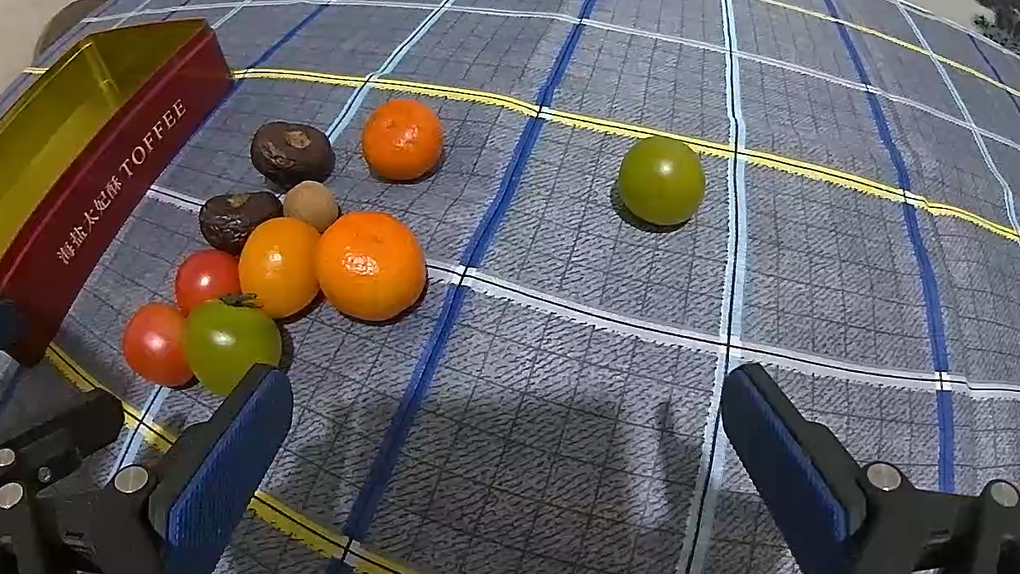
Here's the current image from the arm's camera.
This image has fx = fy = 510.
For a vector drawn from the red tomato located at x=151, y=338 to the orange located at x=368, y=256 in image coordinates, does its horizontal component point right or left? Right.
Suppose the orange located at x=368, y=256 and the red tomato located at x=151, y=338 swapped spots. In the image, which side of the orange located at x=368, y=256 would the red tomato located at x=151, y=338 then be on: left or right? Right.
